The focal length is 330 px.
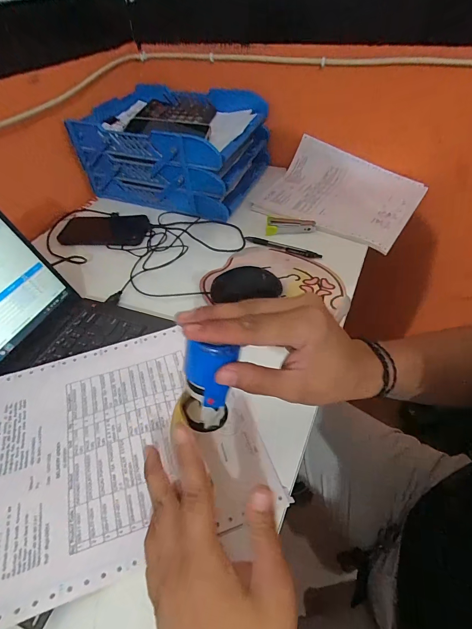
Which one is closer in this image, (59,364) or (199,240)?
(59,364)

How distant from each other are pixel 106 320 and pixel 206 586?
13.80 inches

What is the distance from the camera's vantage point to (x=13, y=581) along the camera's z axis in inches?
10.52

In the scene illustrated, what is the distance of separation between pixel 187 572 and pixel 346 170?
0.747 meters

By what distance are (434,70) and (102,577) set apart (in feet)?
2.833

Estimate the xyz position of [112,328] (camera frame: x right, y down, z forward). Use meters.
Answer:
(-0.175, 0.020, 0.462)

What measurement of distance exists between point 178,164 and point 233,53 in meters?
0.295

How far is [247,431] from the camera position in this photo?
0.361 m

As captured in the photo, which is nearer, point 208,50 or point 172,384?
point 172,384

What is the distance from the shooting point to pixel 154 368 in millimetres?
407

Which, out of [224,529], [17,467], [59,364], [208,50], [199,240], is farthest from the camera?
[208,50]

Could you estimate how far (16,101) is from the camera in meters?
0.821

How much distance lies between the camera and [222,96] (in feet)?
2.326

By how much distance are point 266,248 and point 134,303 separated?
248 millimetres

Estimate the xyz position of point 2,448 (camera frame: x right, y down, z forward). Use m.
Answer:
(-0.245, 0.141, 0.344)

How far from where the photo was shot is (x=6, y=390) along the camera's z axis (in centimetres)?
38.5

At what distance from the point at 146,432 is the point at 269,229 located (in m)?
0.426

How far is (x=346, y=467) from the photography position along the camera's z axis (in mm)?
533

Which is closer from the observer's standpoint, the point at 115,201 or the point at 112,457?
the point at 112,457

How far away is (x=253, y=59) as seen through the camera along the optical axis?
2.209 feet

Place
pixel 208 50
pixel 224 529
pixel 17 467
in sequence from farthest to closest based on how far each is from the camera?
pixel 208 50 > pixel 17 467 > pixel 224 529

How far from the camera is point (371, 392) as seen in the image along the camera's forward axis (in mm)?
303

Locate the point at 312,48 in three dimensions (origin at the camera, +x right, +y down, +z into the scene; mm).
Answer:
(146, -507, 624)
